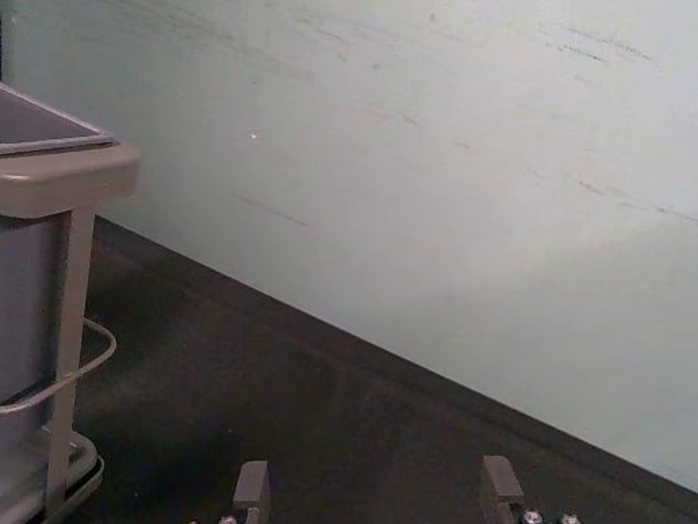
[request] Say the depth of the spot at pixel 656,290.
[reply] About 65.6 cm from the camera.
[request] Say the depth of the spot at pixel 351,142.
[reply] About 71.5 cm from the camera.
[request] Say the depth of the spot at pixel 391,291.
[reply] About 77.3 cm from the camera.
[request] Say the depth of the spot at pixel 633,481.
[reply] About 36.8 cm from the camera.
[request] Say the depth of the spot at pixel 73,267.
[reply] About 17.4 cm from the camera.
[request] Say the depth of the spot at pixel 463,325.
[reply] About 75.5 cm from the camera.
